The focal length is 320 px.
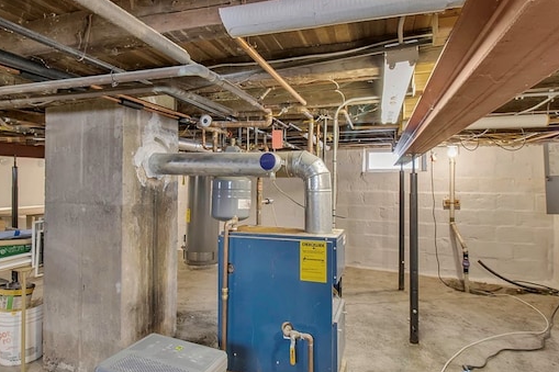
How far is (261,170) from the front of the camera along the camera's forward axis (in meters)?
2.03

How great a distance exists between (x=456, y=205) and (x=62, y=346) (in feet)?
16.1

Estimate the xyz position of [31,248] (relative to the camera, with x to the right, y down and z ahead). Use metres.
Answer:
(-1.94, 0.49, 2.45)

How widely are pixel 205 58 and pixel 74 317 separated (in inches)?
78.9

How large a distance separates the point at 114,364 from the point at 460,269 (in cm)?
477

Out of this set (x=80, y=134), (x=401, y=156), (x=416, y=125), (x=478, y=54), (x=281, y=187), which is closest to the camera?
(x=478, y=54)

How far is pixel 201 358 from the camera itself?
1.53 m

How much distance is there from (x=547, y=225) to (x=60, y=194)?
567 centimetres

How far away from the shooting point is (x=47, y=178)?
7.53ft

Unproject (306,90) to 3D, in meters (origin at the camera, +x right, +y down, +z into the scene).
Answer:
(0.20, -0.72, 2.46)

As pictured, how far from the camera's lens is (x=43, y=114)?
124 inches

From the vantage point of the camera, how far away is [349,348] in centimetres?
272

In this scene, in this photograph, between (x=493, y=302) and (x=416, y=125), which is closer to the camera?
(x=416, y=125)

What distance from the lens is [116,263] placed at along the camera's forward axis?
212 centimetres

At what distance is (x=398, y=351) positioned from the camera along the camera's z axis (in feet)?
8.81

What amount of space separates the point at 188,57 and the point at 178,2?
0.76ft

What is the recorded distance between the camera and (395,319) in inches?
131

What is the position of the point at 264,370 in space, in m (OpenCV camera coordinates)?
(-0.10, 1.16, 2.01)

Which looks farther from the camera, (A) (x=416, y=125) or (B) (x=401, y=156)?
(B) (x=401, y=156)

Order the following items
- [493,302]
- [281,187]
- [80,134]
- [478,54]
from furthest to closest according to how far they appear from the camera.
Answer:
[281,187] > [493,302] > [80,134] > [478,54]

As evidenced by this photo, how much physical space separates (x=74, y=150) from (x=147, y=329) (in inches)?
55.1

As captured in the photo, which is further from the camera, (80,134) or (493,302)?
(493,302)

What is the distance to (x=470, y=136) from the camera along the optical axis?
4.04 metres
